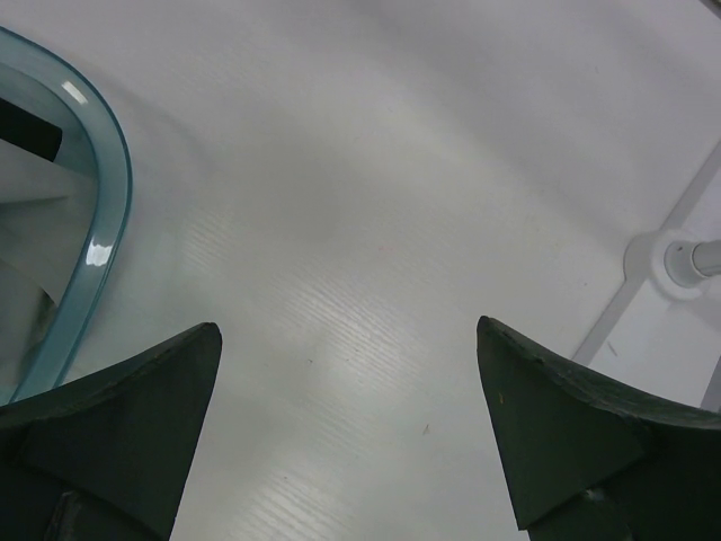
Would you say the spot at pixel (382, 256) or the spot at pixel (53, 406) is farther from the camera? The spot at pixel (382, 256).
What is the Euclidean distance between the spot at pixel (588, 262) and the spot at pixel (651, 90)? 16.8 cm.
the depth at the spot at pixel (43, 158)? 21.8 cm.
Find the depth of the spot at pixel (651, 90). 37.6 cm.
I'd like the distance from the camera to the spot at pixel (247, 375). 27.4 cm.
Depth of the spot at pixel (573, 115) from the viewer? 35.4 cm.
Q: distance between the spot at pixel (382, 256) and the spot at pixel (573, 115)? 20.0 cm.
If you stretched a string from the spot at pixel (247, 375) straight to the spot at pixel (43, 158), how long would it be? 15.8 cm.
